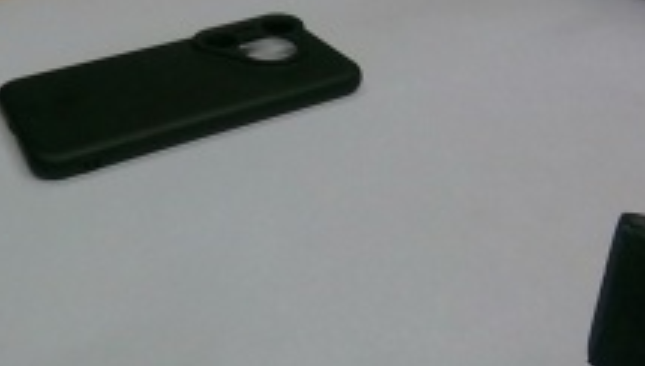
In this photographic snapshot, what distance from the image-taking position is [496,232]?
25.3cm

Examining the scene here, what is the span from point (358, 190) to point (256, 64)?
0.308 feet

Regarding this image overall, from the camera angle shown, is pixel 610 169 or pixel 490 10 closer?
pixel 610 169

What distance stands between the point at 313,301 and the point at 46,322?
0.285 feet

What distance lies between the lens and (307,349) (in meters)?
0.200

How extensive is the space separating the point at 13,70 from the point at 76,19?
0.068 metres

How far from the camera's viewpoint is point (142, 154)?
10.65 inches

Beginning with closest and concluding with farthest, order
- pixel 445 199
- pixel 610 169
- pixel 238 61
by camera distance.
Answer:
1. pixel 445 199
2. pixel 610 169
3. pixel 238 61

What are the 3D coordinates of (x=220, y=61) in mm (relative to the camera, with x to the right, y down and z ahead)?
(-51, -60, 321)

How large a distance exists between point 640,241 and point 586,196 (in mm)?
197

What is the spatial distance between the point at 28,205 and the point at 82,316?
64 millimetres

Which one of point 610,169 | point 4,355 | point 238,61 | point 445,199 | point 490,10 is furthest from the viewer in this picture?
point 490,10

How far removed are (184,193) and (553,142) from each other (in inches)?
6.46

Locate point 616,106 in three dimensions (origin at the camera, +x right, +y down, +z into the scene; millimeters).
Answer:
(136, -36, 336)

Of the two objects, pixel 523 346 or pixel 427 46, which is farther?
pixel 427 46

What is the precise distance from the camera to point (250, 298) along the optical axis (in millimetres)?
213

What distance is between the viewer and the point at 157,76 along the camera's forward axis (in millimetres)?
304

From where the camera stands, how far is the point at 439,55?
36.5 centimetres

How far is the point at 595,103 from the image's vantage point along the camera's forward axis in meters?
0.336

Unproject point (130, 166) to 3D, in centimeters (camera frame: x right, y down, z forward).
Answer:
(-8.0, -0.7, 26.3)

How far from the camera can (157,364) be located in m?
0.188

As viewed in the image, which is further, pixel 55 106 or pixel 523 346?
pixel 55 106

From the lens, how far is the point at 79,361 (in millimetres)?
186
